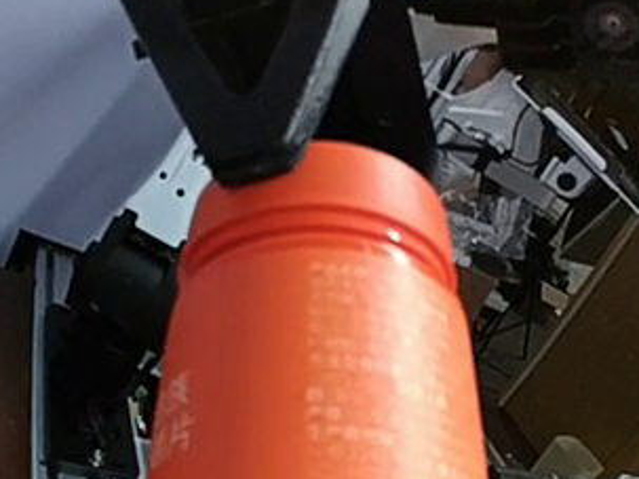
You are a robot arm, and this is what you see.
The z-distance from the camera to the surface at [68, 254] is 71.4 cm.
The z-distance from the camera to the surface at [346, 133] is 20.5 cm.
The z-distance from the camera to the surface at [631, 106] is 375.4 cm.
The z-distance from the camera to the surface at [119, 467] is 47.7 cm.
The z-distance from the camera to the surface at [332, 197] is 11.1 cm.
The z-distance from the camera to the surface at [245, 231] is 10.9 cm.
